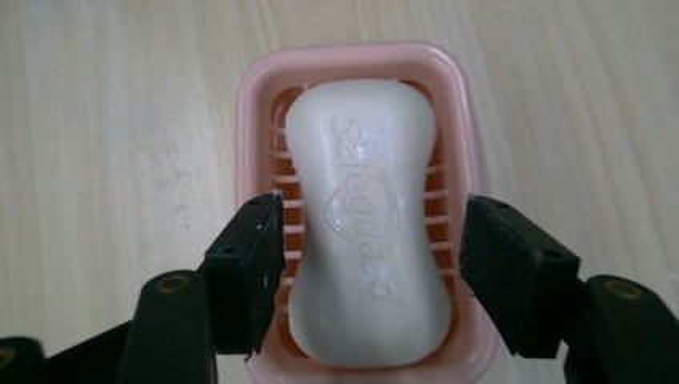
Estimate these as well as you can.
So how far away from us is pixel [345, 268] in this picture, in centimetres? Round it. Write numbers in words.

ten centimetres

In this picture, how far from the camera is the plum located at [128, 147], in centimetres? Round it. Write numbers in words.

not in view

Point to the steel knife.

not in frame

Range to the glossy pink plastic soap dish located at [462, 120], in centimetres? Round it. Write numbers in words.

twelve centimetres

